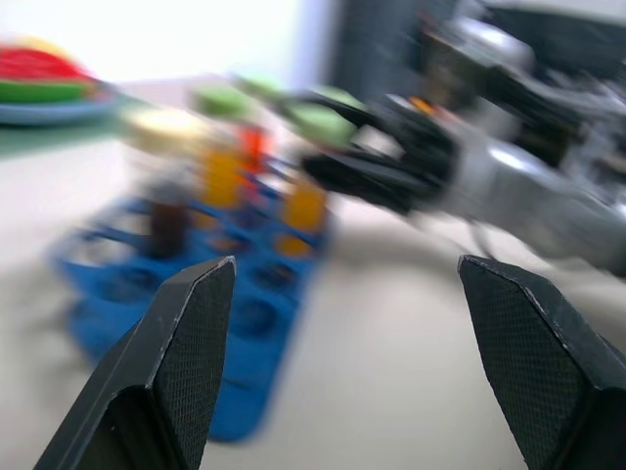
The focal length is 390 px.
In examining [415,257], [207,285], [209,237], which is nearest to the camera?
[207,285]

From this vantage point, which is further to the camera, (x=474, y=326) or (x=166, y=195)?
(x=166, y=195)

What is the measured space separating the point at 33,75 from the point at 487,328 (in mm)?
554

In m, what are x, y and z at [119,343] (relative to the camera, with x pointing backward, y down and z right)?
(-0.066, 0.018, -0.033)

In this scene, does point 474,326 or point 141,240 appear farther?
point 141,240

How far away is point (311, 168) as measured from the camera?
0.252 meters

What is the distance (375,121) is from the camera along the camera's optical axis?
0.972 feet

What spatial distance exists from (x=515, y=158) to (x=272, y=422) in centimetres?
23.0

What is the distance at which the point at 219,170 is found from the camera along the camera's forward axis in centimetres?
26.1

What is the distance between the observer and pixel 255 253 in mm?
248

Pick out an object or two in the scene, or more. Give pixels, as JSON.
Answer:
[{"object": "rack", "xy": [235, 322]}]

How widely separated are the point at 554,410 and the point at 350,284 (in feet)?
0.746

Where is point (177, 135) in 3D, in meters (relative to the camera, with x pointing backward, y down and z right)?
(-0.179, -0.047, -0.064)

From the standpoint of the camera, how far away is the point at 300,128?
307 millimetres

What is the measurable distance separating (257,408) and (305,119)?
20.9 centimetres

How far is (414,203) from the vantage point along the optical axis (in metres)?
0.282

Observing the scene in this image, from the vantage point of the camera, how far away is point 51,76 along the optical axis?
45.5cm

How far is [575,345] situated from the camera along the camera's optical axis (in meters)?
0.063
